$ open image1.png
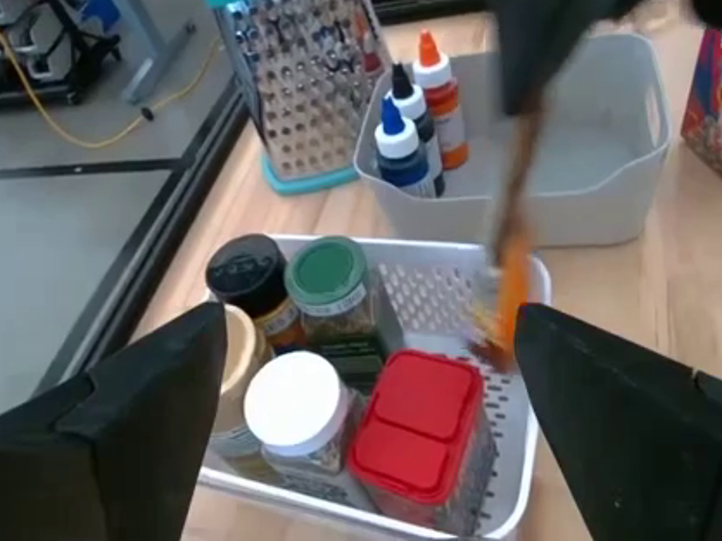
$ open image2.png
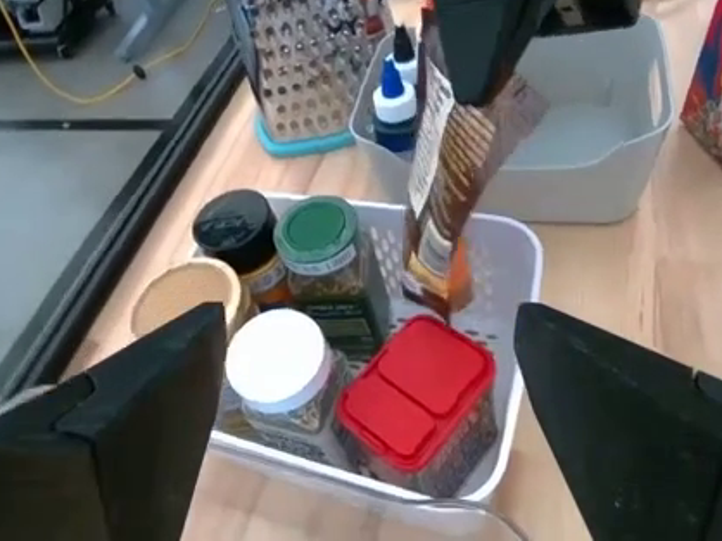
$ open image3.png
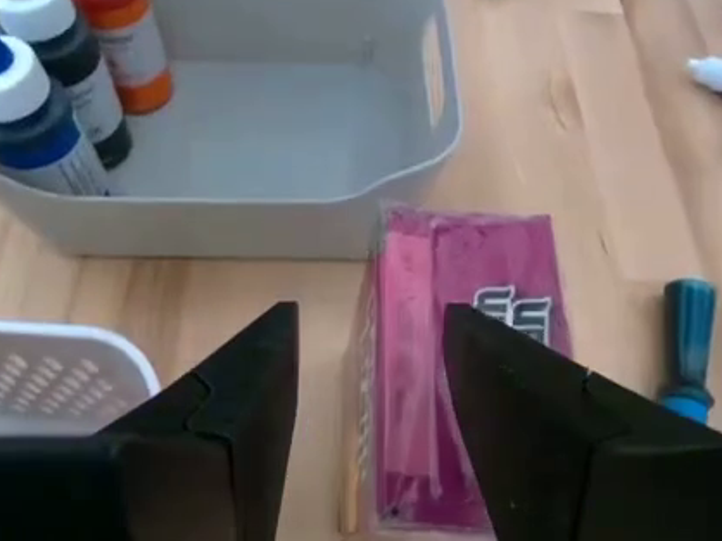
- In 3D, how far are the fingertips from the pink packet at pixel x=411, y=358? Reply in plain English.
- 0.015m away.
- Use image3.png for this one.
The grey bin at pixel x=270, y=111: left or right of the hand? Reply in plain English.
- Left, I think.
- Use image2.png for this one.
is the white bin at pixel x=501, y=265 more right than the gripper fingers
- yes
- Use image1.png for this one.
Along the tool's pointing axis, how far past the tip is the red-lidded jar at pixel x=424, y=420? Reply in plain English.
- Roughly 0.108m.
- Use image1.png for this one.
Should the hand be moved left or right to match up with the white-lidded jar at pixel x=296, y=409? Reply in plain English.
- It's left for the white-lidded jar at pixel x=296, y=409.
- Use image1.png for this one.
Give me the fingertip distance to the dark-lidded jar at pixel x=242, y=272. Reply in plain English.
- approx 0.204m
